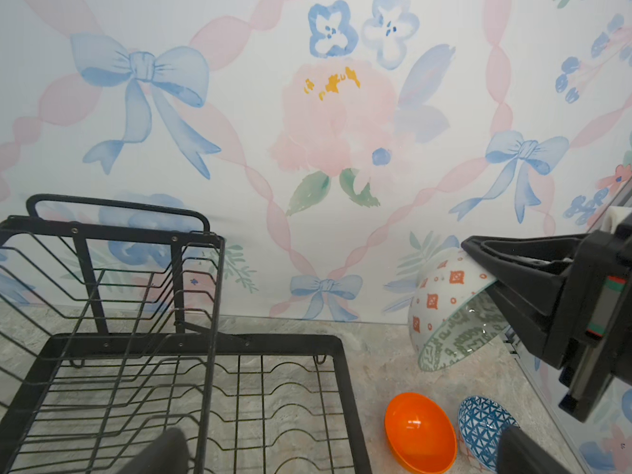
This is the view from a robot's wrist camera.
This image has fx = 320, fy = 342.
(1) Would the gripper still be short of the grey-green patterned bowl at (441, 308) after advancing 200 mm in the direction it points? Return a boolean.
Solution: false
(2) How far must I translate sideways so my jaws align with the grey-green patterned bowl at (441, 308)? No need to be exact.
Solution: 0.07 m right
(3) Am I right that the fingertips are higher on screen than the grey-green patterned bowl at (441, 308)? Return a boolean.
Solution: false
